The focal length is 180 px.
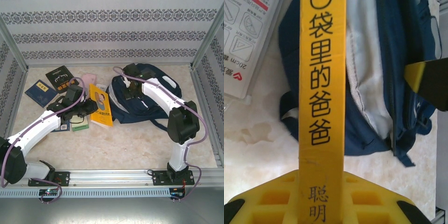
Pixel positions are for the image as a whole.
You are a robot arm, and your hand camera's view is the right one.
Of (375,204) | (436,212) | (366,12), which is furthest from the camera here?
(436,212)

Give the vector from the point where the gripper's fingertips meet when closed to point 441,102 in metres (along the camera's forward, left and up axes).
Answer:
(0.113, -0.120, 0.045)

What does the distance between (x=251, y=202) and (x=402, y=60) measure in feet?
0.72

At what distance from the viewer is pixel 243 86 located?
0.705ft

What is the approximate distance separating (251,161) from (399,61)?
0.22m

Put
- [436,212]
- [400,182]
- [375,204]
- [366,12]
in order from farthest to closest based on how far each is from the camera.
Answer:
[436,212]
[400,182]
[366,12]
[375,204]

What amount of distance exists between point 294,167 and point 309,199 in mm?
227

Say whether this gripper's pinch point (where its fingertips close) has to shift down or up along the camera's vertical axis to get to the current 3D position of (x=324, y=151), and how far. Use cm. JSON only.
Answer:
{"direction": "up", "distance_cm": 2.3}

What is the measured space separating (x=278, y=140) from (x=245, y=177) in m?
0.06

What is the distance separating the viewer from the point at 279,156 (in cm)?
25.0

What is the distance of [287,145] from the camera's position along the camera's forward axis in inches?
10.18

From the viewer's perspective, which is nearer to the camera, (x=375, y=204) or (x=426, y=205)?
(x=375, y=204)

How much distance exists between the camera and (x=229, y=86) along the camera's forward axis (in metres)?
0.20

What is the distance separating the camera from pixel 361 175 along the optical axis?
0.37 m

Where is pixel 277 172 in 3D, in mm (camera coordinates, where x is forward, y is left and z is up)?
(248, 81, -85)

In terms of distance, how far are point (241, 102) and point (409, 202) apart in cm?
21.0

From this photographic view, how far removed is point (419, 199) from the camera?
21.41 inches

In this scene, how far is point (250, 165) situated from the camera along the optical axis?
0.732ft

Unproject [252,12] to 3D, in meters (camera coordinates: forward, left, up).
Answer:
(0.220, 0.104, 0.125)

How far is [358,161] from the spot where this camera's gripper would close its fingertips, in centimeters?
28.2

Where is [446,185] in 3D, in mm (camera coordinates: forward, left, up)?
(660, -379, -253)

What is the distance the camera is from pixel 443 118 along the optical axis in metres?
0.68

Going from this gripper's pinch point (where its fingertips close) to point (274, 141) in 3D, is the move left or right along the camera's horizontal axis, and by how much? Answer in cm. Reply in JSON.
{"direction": "left", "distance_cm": 7.6}

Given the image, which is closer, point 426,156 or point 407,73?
point 407,73

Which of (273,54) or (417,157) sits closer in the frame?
(273,54)

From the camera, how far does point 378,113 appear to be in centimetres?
22.7

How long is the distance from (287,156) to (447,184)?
0.63m
